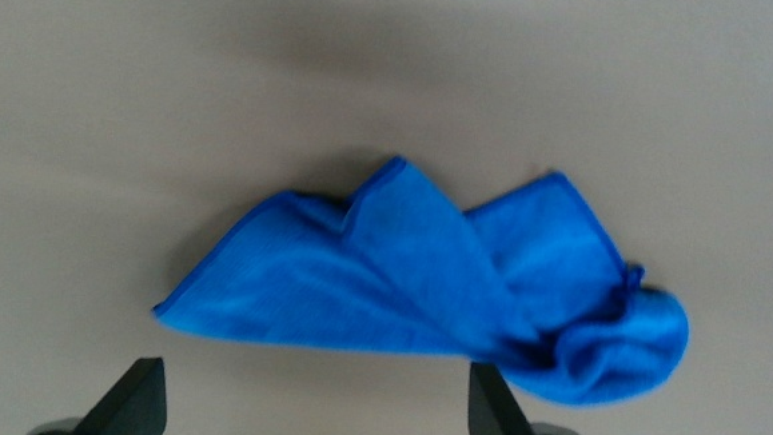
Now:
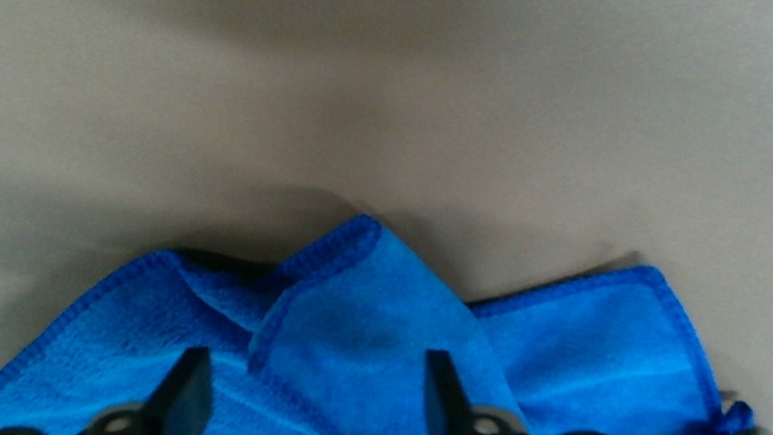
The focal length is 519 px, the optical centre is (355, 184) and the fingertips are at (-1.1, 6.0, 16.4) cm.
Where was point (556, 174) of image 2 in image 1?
[496, 124]
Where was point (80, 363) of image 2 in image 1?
[239, 262]
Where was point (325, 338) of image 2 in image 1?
[381, 229]
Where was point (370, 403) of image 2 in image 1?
[412, 268]
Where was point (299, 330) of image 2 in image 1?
[366, 225]
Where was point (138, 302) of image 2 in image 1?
[271, 221]
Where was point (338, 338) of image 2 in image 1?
[389, 228]
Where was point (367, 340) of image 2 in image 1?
[406, 227]
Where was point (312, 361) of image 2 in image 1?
[375, 242]
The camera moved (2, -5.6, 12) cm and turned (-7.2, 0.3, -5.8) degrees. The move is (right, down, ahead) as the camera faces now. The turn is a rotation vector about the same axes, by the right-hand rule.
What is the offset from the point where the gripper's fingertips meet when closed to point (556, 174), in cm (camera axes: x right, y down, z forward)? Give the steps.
In image 1: (496, 124)
Lens distortion: small
Without the rotation = (496, 124) rotated by (7.2, -0.3, 5.8) degrees = (505, 72)
Disparity in y = 72 - 174 = -102 px
Pixels from centre = 72 - 184 = -112 px
Depth = (focal length * move down - pixels from centre * move ahead) / disparity = (519 * (-5.6) - (-112) * 12) / (-102) = (-2906.4 - (-1344)) / (-102) = -1562.4 / (-102) = 15.3 cm
Right of the camera = (x - centre x) * depth / focal length = (556 - 355) * 15.3 / 519 = 5.9 cm
Down from the camera = (y - centre y) * depth / focal length = (174 - 184) * 15.3 / 519 = -0.3 cm
From the fingertips = (right, down, depth) - fingertips = (5.9, -0.3, 15.3) - (-1.1, 6.0, 16.4) = (7.0, -6.3, -1.1) cm
Between the fingers? no
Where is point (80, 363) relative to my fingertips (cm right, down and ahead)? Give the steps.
In image 1: (239, 262)
Lens distortion: small
Without the rotation = (239, 262) rotated by (7.2, -0.3, 5.8) degrees = (233, 184)
Disparity in y = 184 - 363 = -179 px
Pixels from centre = 184 - 184 = 0 px
Depth = (focal length * move down - pixels from centre * move ahead) / disparity = (519 * (-5.6) - 0 * 12) / (-179) = (-2906.4 - 0) / (-179) = -2906.4 / (-179) = 16.2 cm
Right of the camera ~ -8.7 cm
Down from the camera ~ 5.7 cm
From the fingertips = (right, down, depth) - fingertips = (-8.7, 5.7, 16.2) - (-1.1, 6.0, 16.4) = (-7.6, -0.3, -0.2) cm
Between the fingers? no
